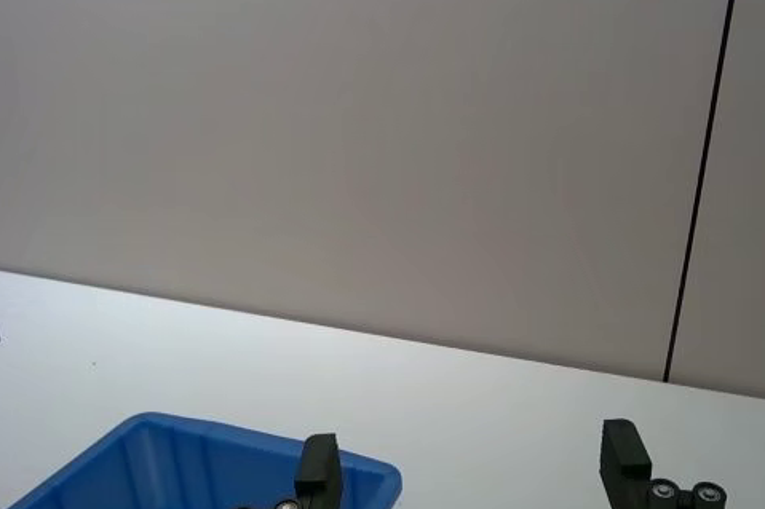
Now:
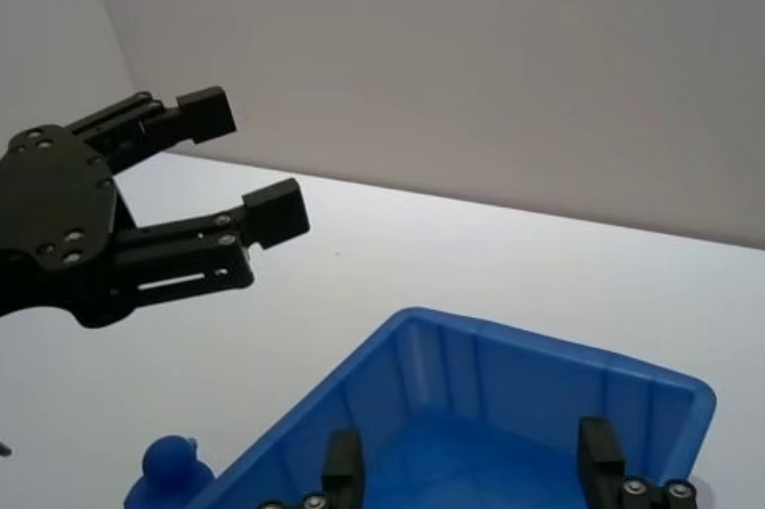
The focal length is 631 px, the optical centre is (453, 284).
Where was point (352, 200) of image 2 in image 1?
[119, 308]
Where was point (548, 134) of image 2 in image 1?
[310, 251]
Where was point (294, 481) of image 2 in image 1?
out of view
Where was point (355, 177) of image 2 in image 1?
[126, 285]
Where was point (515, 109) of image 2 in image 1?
[280, 227]
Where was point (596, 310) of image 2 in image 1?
[341, 410]
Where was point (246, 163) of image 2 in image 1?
[6, 268]
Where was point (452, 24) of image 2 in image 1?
[221, 150]
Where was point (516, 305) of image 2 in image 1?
[268, 408]
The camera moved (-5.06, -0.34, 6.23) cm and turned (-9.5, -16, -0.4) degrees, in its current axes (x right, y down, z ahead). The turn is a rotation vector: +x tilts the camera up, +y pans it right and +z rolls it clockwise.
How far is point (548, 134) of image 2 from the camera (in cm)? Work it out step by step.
In image 1: (310, 251)
Lens distortion: small
Corrected for the turn = (310, 251) rotated by (9.5, 16, 0.4) degrees = (488, 145)
Shift in x = 488 - 548 = -60 px
Pixels from centre = 488 - 453 = 35 px
Depth = (focal length * move right - pixels from centre * move ahead) / shift = (631 * (-5.06) - 35 * 6.23) / (-60) = (-3192.86 - 218.05) / (-60) = -3410.91 / (-60) = 56.8 cm
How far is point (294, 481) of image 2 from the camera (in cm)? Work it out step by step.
In image 1: out of view, so can't triangulate
Depth by eye ≈ 30.1 cm
